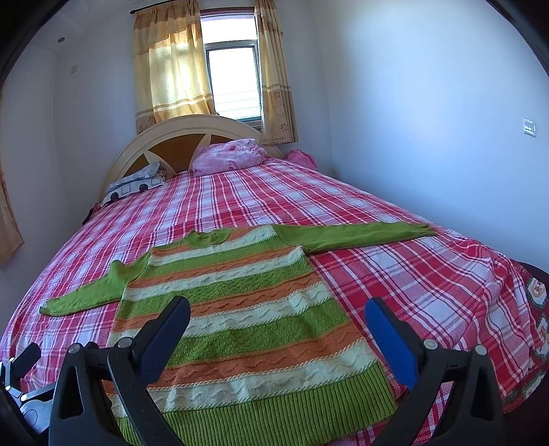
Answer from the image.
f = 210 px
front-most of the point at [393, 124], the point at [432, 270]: the point at [432, 270]
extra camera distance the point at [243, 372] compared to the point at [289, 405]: 5 centimeters
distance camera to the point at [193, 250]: 54 centimeters
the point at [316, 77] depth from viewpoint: 180 centimeters
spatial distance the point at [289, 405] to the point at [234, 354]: 11 centimeters
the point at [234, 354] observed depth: 26 centimeters
